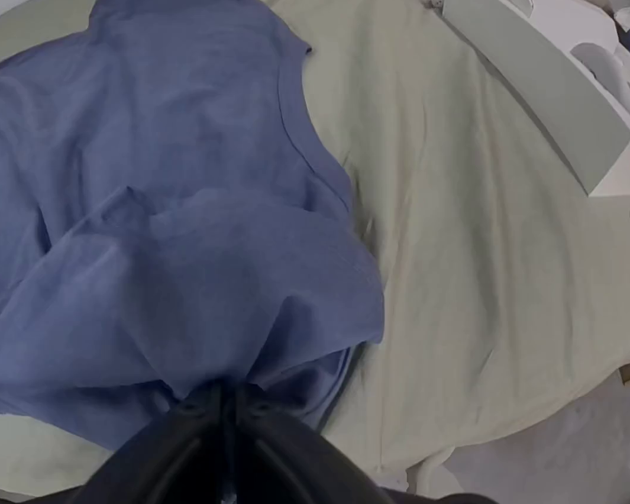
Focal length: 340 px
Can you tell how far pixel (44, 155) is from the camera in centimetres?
18.1 centimetres
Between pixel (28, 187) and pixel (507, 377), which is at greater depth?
pixel (28, 187)
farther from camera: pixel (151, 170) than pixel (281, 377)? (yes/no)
yes
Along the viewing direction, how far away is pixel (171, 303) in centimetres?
11.8 centimetres
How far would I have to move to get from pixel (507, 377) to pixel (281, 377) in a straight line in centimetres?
10.8 centimetres
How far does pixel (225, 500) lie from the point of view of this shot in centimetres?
8.5 centimetres
